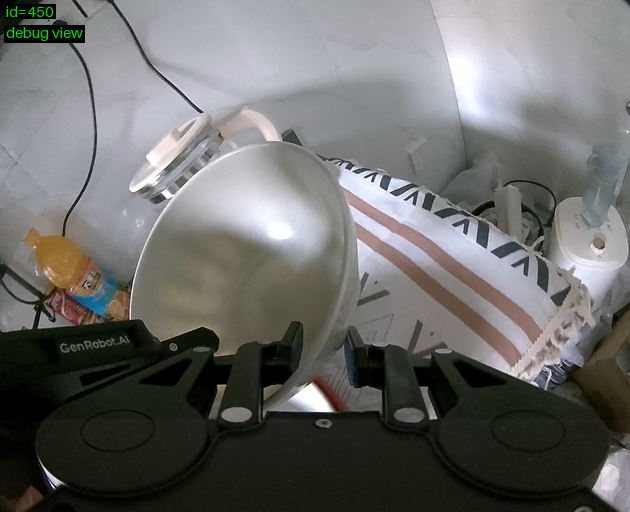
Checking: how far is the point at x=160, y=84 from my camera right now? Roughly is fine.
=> 357 mm.
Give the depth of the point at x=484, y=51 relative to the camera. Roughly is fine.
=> 533 mm.
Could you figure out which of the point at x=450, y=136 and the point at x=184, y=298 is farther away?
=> The point at x=450, y=136.
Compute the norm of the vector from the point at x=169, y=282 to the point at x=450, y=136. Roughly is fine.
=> 934 mm.
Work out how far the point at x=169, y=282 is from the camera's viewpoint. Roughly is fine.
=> 169 mm.
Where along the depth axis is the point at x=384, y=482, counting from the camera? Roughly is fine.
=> 38 mm.
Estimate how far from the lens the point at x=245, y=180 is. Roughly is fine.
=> 167 mm.
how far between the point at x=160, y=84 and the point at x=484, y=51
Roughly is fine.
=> 752 mm.
